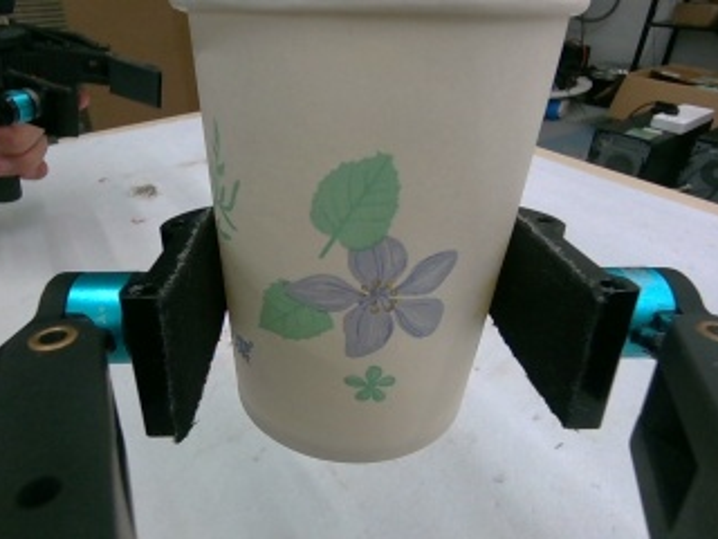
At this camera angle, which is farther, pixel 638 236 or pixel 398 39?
pixel 638 236

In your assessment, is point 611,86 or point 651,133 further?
point 611,86

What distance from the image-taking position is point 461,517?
179 mm

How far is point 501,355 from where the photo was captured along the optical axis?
0.817ft

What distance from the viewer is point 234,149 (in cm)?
7.6

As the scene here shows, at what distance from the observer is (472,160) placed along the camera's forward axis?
7.4 cm

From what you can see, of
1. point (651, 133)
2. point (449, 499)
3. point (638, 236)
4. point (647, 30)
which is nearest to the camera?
point (449, 499)

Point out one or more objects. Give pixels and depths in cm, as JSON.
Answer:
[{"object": "single paper cup", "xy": [371, 225], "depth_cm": 7.5}]

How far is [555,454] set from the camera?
0.667ft

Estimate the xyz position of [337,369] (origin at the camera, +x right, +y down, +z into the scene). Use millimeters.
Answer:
(-4, 18, 88)

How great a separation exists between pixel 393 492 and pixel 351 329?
12.7 centimetres

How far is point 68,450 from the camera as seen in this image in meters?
0.048

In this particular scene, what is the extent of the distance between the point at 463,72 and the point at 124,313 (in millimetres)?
59

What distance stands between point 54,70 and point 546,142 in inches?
97.06

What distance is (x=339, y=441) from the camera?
0.315 feet

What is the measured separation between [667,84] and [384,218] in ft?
8.954

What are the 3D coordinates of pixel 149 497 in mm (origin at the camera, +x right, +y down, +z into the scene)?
(-79, 86, 177)

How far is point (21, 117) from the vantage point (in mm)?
230
